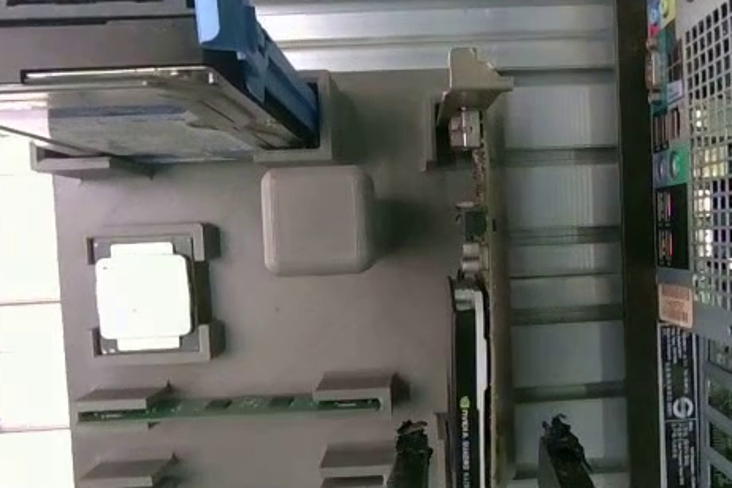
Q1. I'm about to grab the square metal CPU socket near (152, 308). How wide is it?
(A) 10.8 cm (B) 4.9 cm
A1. B

